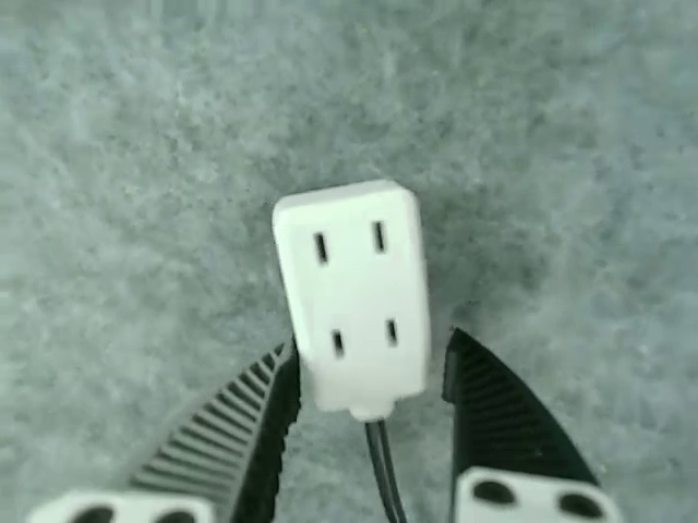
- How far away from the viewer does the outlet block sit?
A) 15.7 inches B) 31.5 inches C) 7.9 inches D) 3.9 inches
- D)
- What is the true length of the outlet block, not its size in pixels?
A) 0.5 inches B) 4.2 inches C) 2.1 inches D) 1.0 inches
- C)
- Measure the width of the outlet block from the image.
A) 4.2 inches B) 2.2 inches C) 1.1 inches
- C)
